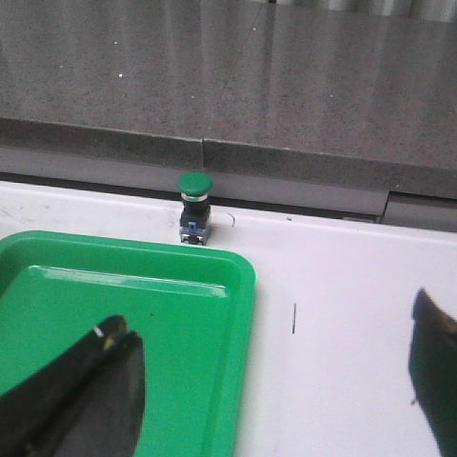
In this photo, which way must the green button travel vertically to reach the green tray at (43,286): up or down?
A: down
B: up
A

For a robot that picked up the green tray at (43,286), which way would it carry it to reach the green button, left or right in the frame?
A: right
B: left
A

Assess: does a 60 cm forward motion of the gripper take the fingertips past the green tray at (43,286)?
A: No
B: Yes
B

